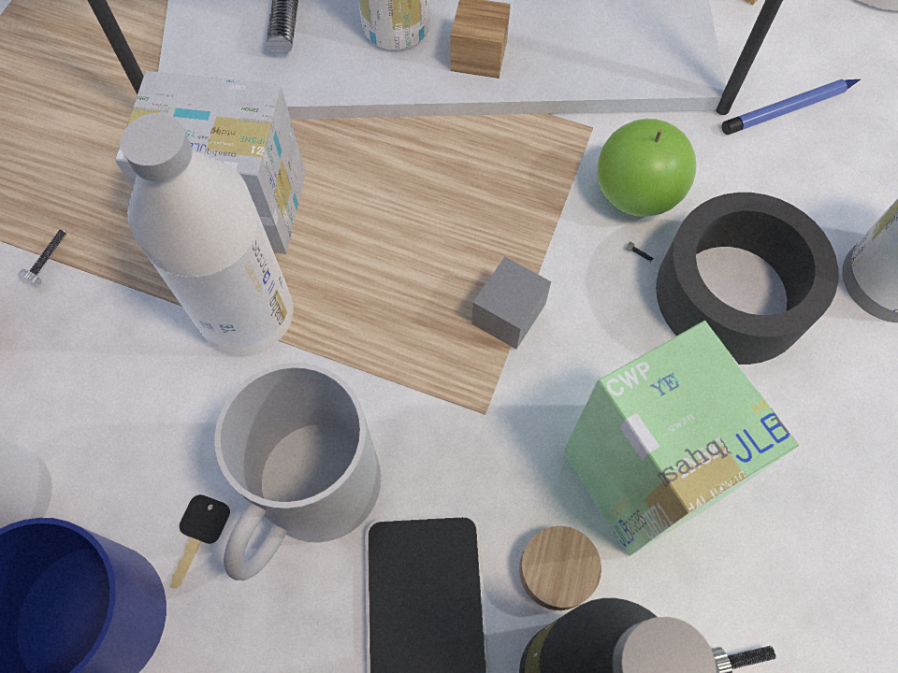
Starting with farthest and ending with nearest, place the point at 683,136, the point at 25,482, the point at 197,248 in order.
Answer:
the point at 683,136 → the point at 25,482 → the point at 197,248

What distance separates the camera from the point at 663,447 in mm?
389

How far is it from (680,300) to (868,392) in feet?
0.467

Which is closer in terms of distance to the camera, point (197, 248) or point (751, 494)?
point (197, 248)

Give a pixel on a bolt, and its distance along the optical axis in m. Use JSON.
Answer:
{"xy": [41, 261], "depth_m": 0.570}

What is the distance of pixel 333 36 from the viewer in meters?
0.642

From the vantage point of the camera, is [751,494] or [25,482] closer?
[25,482]

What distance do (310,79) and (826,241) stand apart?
38.7 cm

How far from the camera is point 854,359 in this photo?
553 millimetres

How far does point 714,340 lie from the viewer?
0.411 meters

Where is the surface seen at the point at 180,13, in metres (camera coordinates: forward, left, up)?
(0.651, 0.213, 0.256)

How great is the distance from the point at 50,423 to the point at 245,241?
204 mm

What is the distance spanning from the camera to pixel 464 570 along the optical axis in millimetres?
491

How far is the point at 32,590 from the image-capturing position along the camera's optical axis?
490mm

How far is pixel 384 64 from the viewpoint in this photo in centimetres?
63.1

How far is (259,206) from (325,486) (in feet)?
0.600

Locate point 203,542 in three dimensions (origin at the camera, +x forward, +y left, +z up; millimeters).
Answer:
(505, 151, -127)

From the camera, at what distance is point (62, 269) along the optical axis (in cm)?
58.0

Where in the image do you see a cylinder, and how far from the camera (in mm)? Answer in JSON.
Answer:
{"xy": [559, 568], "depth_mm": 479}
